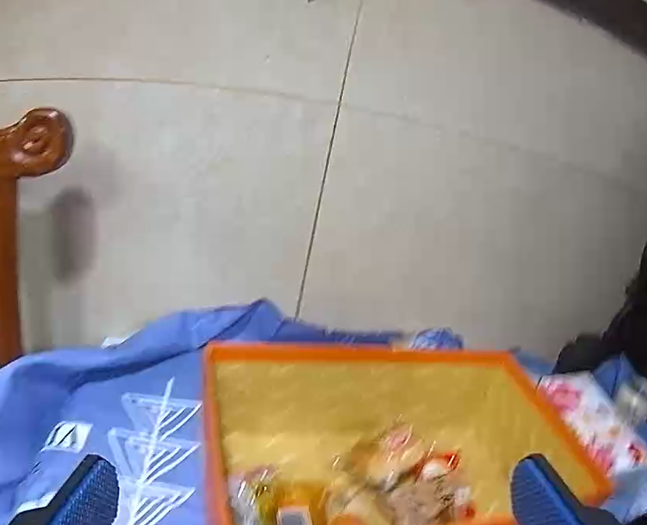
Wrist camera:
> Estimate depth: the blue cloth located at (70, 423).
43.0 centimetres.
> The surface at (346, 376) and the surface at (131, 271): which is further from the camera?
The surface at (131, 271).
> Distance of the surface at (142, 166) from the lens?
51.1 centimetres.
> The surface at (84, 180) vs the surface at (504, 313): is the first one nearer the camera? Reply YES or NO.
YES.
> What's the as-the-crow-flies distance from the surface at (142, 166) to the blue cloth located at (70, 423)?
29.2 centimetres.
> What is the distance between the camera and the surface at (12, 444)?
38.3 centimetres.
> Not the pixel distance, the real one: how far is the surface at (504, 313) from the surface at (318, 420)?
33.2 centimetres.
